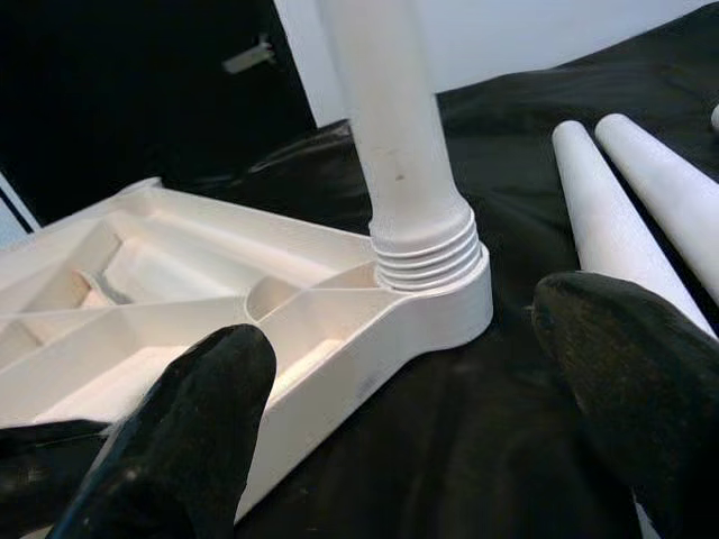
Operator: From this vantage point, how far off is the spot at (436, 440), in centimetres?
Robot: ~15.1 centimetres
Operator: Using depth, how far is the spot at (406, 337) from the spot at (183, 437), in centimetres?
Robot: ~12.4 centimetres
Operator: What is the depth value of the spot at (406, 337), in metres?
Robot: ~0.180 metres
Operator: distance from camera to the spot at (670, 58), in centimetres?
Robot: ~42.3 centimetres
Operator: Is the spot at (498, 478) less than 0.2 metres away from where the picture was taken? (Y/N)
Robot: Y
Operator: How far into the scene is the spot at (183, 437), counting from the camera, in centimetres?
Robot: ~6.5 centimetres
